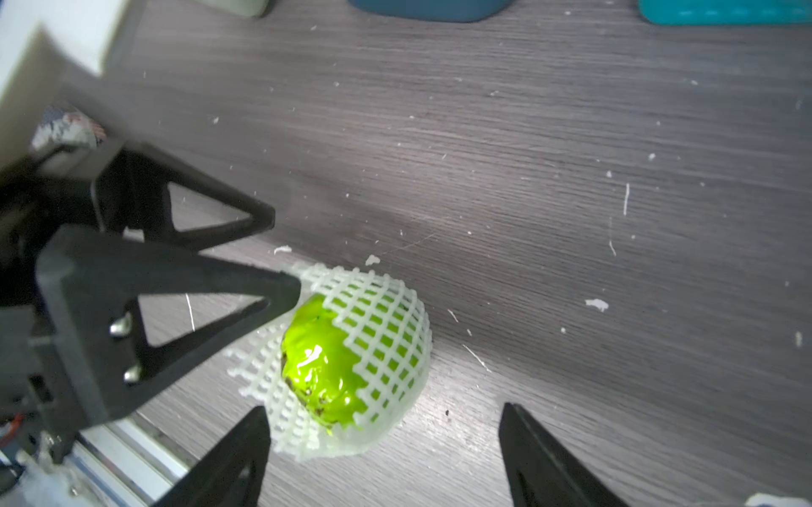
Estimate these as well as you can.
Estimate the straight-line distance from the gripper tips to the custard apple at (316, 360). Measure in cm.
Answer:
around 4.0 cm
